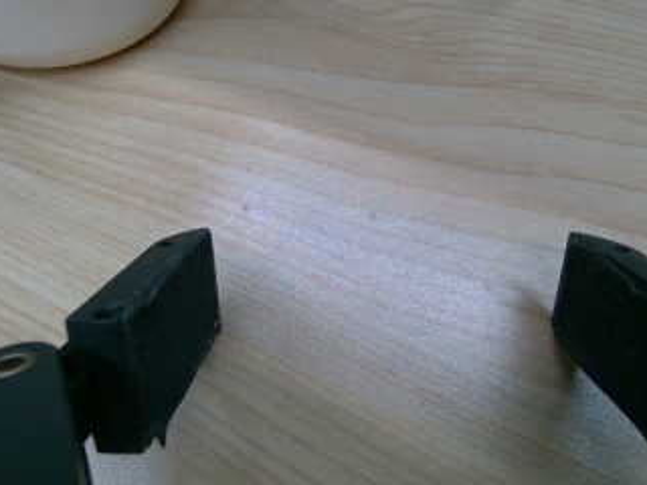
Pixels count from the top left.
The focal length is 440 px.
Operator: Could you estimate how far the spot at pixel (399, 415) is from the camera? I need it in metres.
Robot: It's about 0.092 m away.
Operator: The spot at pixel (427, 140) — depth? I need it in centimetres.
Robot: It's about 12.5 cm away.
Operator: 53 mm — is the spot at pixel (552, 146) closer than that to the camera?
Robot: No
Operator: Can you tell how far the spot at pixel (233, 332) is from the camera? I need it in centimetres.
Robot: It's roughly 10.2 cm from the lens.
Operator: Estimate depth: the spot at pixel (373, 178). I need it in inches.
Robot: Its depth is about 4.7 in.
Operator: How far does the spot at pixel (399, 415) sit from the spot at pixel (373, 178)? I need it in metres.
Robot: Estimated: 0.061 m.
